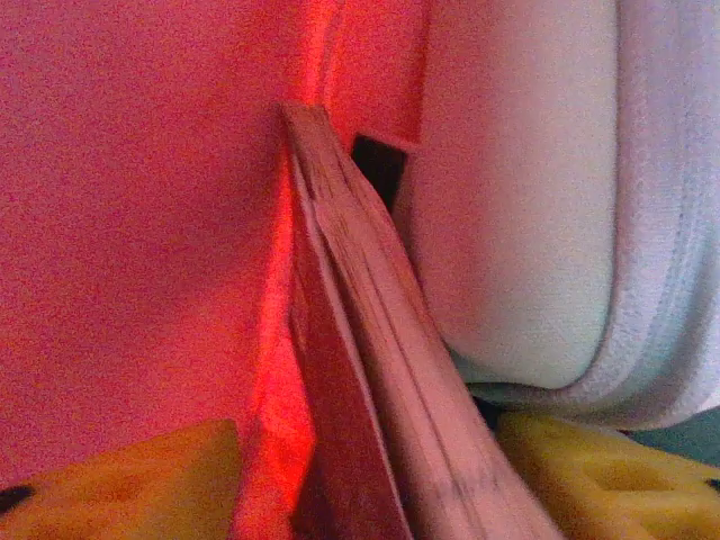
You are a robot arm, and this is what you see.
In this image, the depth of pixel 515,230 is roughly 0.070 metres.
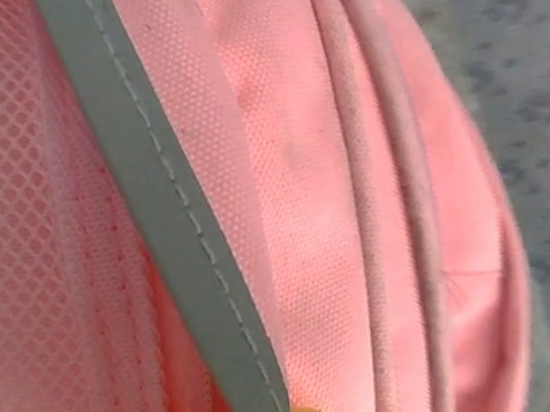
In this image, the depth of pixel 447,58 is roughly 0.640 metres.
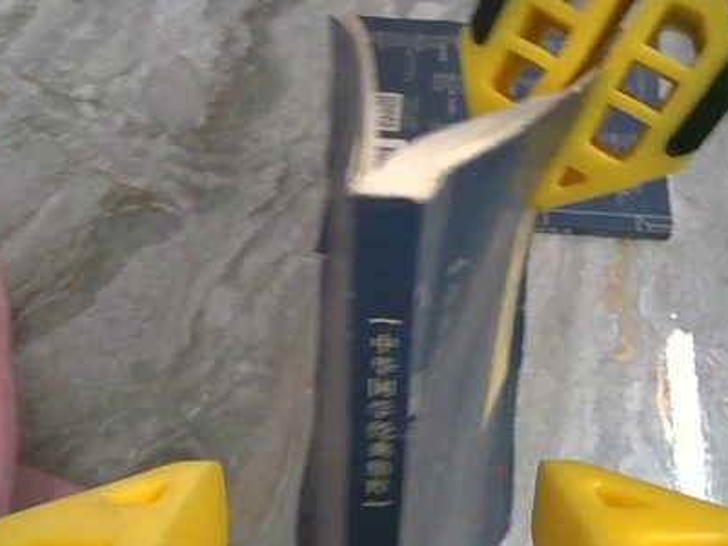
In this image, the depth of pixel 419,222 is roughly 0.080 metres.
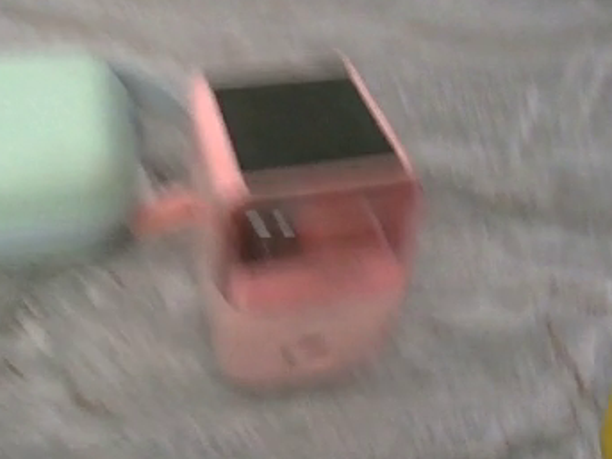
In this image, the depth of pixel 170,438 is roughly 0.210 metres.
